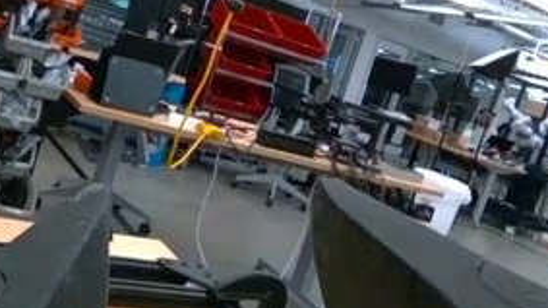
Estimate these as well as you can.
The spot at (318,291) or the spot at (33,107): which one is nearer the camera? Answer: spot at (33,107)
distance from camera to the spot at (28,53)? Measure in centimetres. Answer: 192
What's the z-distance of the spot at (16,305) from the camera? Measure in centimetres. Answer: 6
